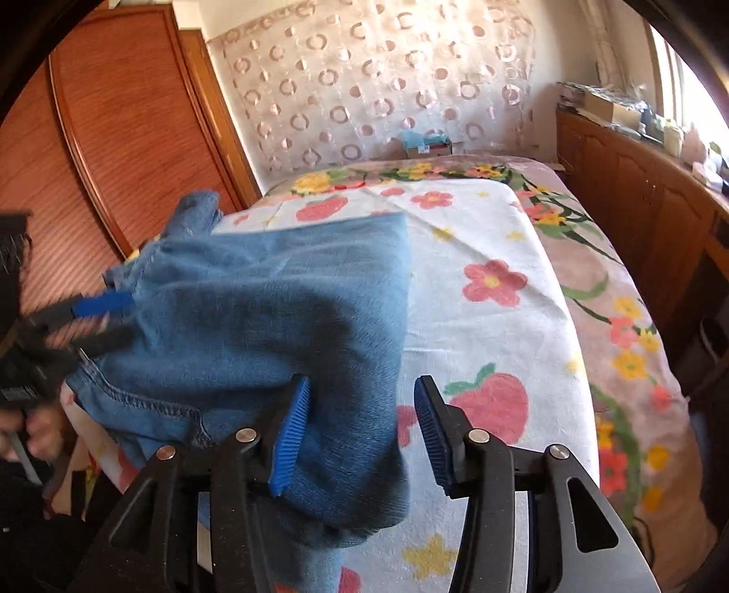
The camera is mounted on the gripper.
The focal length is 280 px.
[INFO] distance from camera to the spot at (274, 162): 204 cm
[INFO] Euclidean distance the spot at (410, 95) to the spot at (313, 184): 104 cm
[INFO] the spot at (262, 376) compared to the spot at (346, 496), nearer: the spot at (346, 496)
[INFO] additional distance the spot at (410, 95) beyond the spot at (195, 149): 54 cm
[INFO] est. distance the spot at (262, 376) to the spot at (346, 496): 7 cm
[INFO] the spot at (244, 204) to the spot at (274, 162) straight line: 97 cm
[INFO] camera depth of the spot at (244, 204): 135 cm
